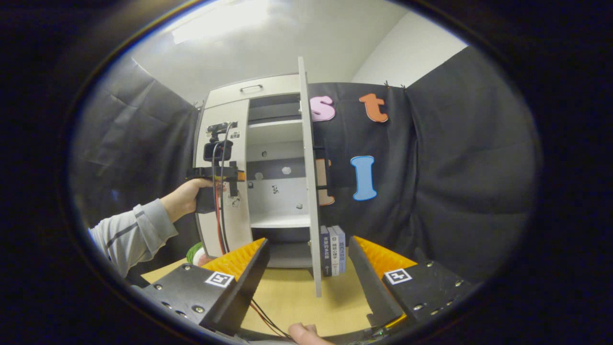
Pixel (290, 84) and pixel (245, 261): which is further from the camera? pixel (290, 84)
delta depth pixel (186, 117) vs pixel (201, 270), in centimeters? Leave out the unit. 90.9
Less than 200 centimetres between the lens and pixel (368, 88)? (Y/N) Y
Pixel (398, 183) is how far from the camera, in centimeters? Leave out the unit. 89.9
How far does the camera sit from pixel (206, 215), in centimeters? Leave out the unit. 55.3
